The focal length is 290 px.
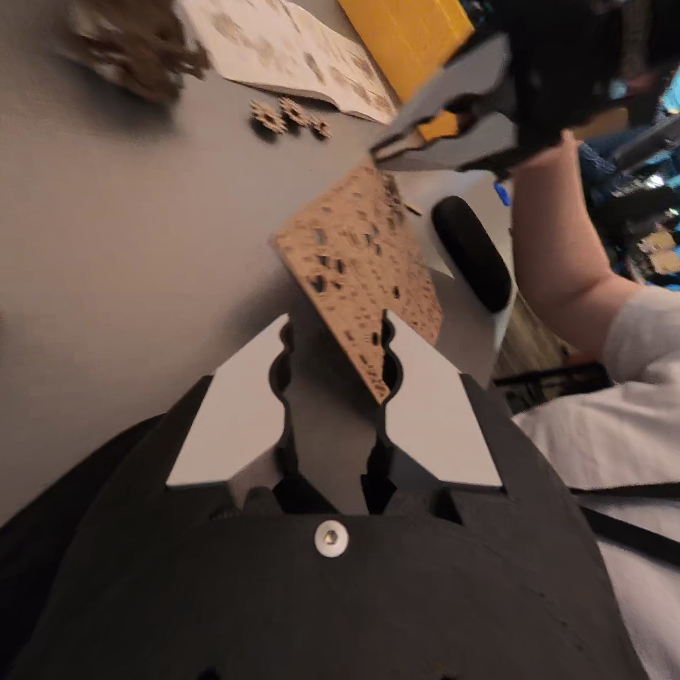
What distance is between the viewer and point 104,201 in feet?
0.496

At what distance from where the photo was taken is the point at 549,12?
0.173 m

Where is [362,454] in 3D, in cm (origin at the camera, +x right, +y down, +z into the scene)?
(1.6, 8.1, 20.2)

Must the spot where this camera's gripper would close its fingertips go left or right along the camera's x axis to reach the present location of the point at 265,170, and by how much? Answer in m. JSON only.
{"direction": "left", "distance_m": 0.060}

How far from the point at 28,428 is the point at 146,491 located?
9.2 centimetres

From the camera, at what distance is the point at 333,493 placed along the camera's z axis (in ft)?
0.587

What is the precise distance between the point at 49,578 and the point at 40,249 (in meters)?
0.130

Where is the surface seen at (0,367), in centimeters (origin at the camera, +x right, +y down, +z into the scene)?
(-13.1, 1.0, 11.0)

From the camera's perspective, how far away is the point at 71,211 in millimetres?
141

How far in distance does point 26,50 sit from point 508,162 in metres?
0.299

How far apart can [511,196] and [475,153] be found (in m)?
0.158

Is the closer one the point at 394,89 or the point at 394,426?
the point at 394,426

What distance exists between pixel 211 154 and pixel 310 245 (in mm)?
120

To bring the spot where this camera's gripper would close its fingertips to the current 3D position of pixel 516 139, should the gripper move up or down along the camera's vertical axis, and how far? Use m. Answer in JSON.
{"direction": "up", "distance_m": 0.131}

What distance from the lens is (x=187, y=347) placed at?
15.4cm

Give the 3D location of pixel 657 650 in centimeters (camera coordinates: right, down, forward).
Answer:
(18.5, 18.1, 16.7)

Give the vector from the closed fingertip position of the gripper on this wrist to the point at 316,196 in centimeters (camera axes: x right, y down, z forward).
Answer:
(-2.1, -11.7, 10.7)

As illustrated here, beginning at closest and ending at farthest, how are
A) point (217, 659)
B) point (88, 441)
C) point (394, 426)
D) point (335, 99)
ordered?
point (217, 659) < point (394, 426) < point (88, 441) < point (335, 99)

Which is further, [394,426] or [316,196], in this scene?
[316,196]

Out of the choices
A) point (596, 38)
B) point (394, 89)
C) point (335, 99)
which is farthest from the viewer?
point (394, 89)

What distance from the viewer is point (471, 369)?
33.4cm

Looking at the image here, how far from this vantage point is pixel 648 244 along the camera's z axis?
12.214 ft

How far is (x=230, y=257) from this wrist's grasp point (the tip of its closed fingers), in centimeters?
8.8

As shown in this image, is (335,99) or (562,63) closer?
(562,63)

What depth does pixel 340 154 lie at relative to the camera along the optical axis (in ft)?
1.005

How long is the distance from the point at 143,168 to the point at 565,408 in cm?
41.4

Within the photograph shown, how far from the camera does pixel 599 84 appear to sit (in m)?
0.188
